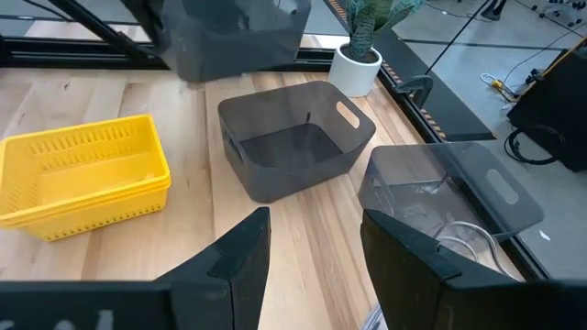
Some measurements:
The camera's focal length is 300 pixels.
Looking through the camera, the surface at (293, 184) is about 0.403m away.
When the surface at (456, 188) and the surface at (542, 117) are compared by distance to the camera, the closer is the surface at (456, 188).
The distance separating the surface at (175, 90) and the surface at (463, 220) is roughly 0.521m.
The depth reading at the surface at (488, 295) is 0.049m.
